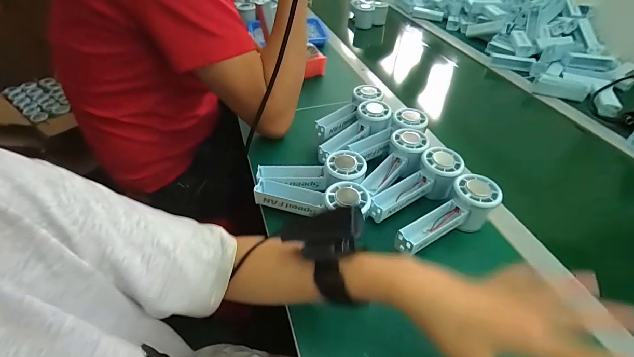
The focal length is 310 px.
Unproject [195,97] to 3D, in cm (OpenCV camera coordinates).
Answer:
(-22.6, -15.1, 57.2)

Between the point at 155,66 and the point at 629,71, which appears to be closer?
the point at 155,66

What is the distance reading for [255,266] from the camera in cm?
29.8

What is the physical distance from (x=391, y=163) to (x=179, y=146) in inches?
16.26

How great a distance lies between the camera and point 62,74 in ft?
1.565

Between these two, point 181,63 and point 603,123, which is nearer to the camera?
point 181,63

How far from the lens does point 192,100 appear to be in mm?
573

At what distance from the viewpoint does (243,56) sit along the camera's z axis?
1.468 feet

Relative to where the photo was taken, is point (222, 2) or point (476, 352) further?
point (222, 2)

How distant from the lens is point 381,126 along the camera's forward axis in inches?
20.10

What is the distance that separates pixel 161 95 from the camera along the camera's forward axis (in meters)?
0.535

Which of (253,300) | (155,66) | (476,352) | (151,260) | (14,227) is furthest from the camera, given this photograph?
(155,66)

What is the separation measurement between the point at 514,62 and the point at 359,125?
21.54 inches

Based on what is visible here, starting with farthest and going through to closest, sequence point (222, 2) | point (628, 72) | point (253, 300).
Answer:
1. point (628, 72)
2. point (222, 2)
3. point (253, 300)

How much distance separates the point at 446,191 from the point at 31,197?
42.1 cm

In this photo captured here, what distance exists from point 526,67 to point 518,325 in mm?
774

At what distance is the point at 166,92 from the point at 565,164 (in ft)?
3.185

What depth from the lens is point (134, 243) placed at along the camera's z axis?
0.231 meters

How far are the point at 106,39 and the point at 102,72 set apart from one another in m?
0.054

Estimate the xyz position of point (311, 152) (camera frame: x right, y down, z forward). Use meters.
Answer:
(-0.011, -0.051, 0.599)

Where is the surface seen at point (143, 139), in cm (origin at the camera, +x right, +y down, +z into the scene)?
(-31.5, -7.1, 55.7)

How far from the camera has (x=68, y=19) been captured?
43.4 centimetres

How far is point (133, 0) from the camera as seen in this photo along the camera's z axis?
0.399 metres
